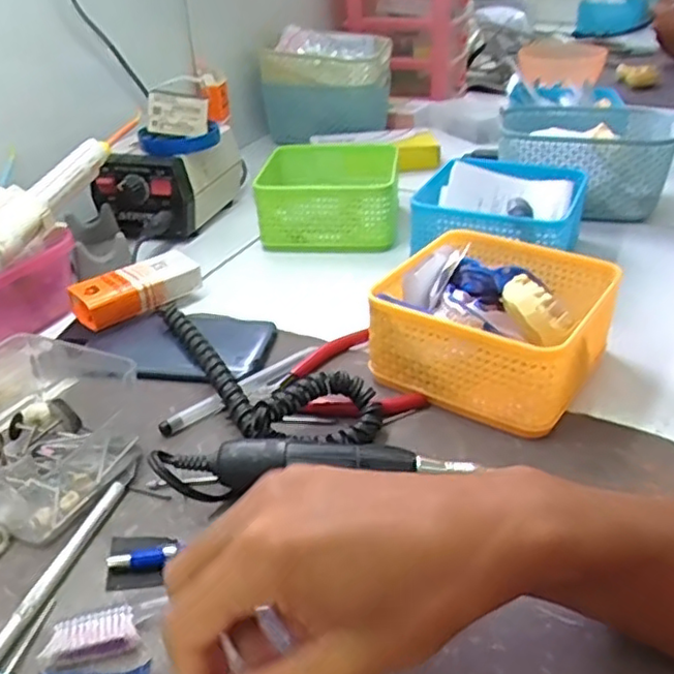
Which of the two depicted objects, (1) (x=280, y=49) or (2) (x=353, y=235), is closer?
(2) (x=353, y=235)

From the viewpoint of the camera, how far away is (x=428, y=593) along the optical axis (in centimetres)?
22.4

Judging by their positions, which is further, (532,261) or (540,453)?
(532,261)

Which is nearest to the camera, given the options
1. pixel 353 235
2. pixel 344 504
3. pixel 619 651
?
pixel 344 504

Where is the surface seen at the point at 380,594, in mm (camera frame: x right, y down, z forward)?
(14, 84, 221)

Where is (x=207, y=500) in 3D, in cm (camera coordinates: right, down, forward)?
(-6.9, 8.7, 35.9)

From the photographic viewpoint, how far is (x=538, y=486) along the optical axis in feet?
0.85

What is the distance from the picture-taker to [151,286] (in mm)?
535

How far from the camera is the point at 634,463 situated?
1.262 ft

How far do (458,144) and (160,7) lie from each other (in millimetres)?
396

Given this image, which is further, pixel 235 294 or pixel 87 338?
pixel 235 294

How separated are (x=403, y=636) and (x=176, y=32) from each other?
2.445 ft

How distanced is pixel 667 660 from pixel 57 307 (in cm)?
47.8

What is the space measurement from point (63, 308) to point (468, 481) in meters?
0.41

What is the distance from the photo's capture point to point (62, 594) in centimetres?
32.0

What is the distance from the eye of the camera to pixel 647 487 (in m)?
0.37

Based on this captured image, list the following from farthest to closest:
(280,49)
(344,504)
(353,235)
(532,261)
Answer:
1. (280,49)
2. (353,235)
3. (532,261)
4. (344,504)

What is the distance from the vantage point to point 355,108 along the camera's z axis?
0.89m

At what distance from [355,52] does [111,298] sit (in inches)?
23.05

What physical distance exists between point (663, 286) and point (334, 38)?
55.9 centimetres

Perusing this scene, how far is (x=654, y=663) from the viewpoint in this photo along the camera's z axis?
0.918ft

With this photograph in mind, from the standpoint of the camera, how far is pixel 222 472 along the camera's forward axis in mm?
358

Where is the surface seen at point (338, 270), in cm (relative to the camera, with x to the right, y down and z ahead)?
(0.1, -6.4, 64.9)
